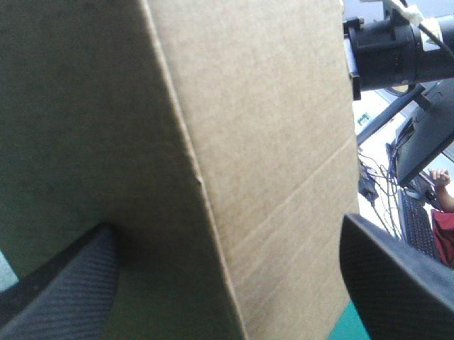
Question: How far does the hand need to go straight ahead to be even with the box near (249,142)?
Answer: ~1.4 cm.

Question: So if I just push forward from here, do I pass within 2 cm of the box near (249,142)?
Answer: Nope.

